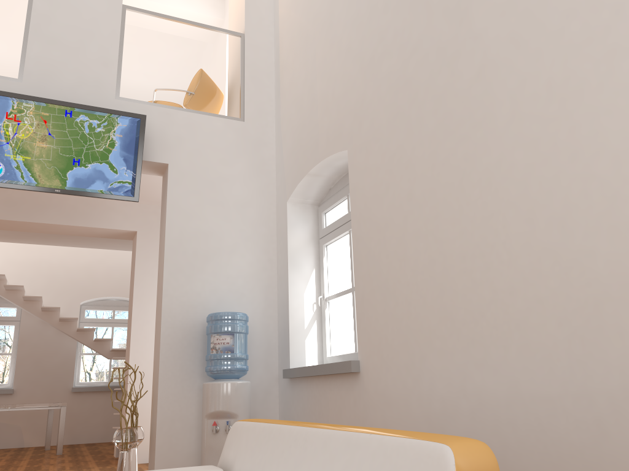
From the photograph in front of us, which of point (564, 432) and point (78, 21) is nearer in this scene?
point (564, 432)

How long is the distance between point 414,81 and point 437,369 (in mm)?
1795

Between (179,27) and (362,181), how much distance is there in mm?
3133

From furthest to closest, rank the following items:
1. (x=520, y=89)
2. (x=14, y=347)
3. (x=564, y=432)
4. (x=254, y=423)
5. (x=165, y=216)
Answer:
(x=14, y=347), (x=165, y=216), (x=254, y=423), (x=520, y=89), (x=564, y=432)

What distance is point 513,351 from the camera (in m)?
2.53

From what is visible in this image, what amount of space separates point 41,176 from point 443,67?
3.52 m

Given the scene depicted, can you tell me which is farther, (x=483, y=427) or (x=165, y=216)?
(x=165, y=216)

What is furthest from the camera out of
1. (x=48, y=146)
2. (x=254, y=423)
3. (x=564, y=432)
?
(x=48, y=146)

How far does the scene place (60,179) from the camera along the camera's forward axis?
4.80 metres

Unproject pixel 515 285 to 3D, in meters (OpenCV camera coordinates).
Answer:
(0.94, 0.23, 2.55)

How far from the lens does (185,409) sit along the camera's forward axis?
4.81 meters

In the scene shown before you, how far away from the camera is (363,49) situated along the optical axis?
164 inches

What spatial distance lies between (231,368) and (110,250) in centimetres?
737

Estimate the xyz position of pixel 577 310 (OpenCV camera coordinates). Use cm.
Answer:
(108, 31, 223)

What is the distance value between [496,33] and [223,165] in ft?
11.0

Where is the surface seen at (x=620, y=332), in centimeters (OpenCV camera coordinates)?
(115, 36, 205)

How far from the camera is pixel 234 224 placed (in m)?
5.46

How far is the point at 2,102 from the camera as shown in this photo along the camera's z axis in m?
4.62

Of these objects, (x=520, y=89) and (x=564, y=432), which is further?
(x=520, y=89)

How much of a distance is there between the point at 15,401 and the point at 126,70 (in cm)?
719

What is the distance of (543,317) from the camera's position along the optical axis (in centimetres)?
238

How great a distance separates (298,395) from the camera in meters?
4.76

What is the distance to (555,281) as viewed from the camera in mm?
2341
